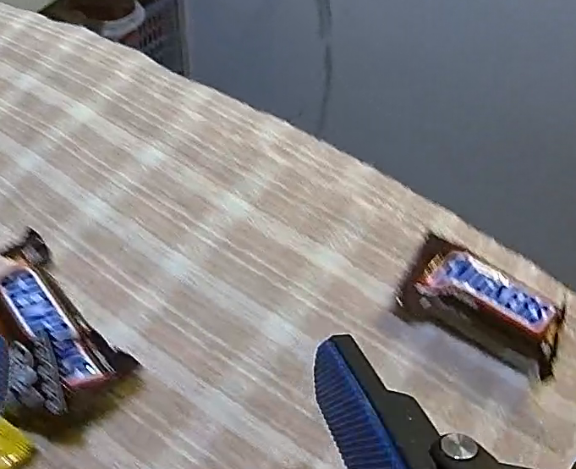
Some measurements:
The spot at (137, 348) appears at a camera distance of 19.8cm.
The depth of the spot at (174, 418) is 18.6cm.
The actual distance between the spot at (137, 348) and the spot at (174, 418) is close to 3.3cm.
